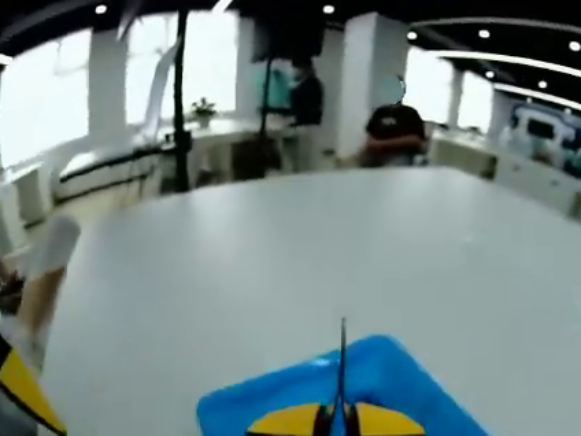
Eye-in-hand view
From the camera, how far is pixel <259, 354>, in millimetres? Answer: Looks like 217 mm.
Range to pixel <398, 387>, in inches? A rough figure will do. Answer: 6 in from the camera.
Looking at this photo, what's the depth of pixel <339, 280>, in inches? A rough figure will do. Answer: It's 12 in away.
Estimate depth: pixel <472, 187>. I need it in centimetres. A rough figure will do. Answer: It's 76 cm away.
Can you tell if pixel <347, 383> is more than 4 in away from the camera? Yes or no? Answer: Yes.
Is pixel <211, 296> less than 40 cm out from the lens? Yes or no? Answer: Yes.
